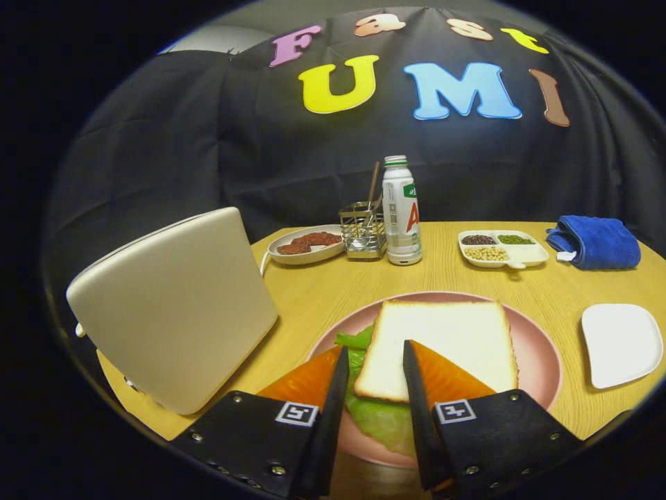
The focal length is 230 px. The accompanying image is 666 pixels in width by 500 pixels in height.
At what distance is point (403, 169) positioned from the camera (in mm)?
320

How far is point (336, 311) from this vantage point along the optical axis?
281 mm

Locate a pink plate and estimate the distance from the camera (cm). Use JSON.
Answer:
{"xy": [542, 361], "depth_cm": 10.2}

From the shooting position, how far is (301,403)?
0.08 m

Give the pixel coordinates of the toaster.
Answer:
(174, 312)

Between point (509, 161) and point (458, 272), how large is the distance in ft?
1.71

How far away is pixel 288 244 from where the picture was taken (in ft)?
1.76

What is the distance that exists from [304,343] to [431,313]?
0.468 feet

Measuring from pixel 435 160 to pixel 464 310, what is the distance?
1.960 ft

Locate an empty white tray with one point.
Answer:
(621, 344)

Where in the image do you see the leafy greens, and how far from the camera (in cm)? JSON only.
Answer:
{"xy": [379, 417], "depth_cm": 10.2}

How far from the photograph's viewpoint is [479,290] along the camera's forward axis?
0.25 metres

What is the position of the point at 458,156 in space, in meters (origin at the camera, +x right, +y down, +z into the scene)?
(0.357, -0.331, 0.553)

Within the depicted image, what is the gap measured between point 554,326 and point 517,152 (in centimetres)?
63.7

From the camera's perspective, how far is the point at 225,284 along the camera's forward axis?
0.676ft

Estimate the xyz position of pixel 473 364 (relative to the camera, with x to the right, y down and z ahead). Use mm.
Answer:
(90, 89, 111)

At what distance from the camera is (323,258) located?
1.461 feet

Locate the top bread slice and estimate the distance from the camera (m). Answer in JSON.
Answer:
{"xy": [445, 344], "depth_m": 0.137}

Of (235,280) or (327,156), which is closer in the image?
(235,280)

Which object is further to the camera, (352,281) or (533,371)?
(352,281)

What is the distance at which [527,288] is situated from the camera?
0.708ft

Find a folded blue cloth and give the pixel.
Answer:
(595, 242)
